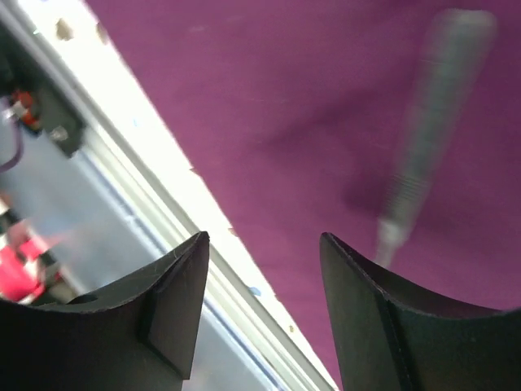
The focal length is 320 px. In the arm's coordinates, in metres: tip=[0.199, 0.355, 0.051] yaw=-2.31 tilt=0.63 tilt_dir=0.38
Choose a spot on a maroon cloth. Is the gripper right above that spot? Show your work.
Maroon cloth: pixel (282, 95)
Where the gripper would land: (304, 197)
Offset right in the picture ~ -0.014 m
Offset up in the picture ~ 0.054 m
Picture right, in the arm's axes = (cos(yaw), sin(yaw)) = (cos(-2.31), sin(-2.31)) = (-0.674, -0.739)
Picture up, in the arm's axes = (-sin(yaw), cos(yaw)) = (0.739, -0.674)
Move = offset right * picture right + offset up * picture up = -0.014 * (-0.674, -0.739) + 0.054 * (0.739, -0.674) = (0.049, -0.026) m
Goal = tip + move = (0.199, 0.355) + (0.049, -0.026) = (0.248, 0.329) m
Length of the move = sqrt(0.049**2 + (-0.026)**2) = 0.055 m
Lined up (within 0.02 m)? 0.055 >= 0.02, so no
